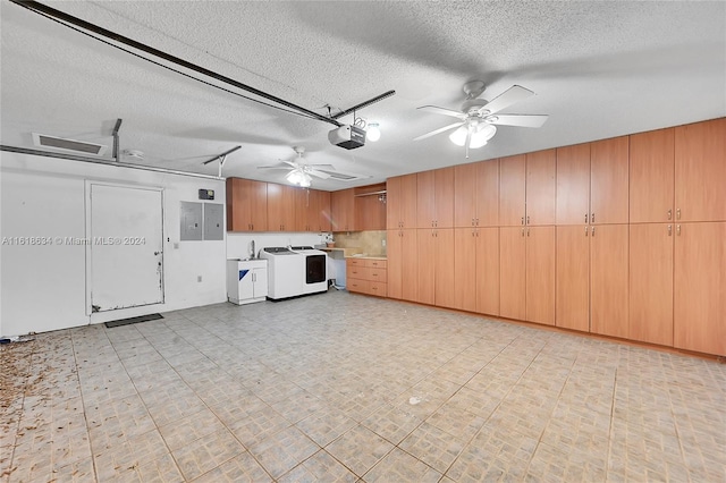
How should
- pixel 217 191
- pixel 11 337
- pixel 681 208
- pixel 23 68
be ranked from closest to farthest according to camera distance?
pixel 23 68
pixel 681 208
pixel 11 337
pixel 217 191

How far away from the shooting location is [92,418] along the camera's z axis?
2123 millimetres

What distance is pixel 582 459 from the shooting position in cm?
170

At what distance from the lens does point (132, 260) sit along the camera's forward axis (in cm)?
481

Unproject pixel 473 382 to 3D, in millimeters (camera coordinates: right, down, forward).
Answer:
(1013, 1294, 2604)

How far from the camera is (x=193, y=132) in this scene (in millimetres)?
3248

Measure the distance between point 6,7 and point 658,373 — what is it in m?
5.49

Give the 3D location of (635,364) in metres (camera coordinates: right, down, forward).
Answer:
(2.85, 1.28, 2.96)

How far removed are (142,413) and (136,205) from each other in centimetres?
396

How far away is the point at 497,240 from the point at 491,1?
143 inches

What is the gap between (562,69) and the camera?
206cm

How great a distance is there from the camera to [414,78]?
215 centimetres

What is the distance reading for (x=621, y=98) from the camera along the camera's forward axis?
8.27 ft

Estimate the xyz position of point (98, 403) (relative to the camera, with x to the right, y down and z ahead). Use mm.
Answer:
(-2167, 1322, 2324)

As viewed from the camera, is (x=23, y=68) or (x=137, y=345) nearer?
(x=23, y=68)

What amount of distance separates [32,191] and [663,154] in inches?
320

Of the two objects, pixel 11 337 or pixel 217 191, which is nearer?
pixel 11 337

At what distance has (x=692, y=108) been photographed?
8.95ft

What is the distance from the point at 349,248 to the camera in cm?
759

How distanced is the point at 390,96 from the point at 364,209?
4.81m

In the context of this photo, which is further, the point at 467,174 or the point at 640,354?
the point at 467,174

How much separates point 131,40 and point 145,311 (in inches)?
184

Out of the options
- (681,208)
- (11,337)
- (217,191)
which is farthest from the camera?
(217,191)
